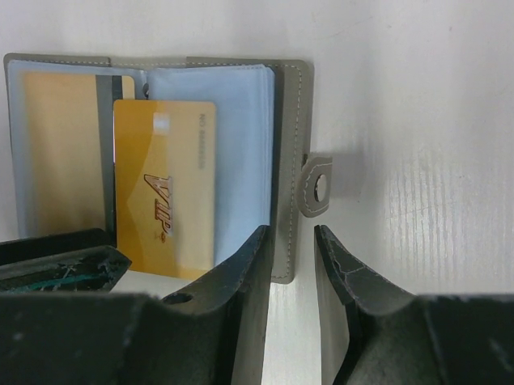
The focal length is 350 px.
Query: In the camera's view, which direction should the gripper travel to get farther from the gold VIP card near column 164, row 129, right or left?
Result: right
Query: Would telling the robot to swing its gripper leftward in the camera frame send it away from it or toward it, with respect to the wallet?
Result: toward it
